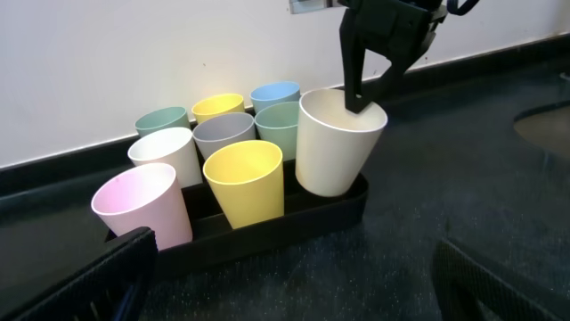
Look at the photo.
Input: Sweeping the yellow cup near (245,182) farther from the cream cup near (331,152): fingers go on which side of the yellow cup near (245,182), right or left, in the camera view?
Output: right
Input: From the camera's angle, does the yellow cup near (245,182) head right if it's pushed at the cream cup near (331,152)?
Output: yes
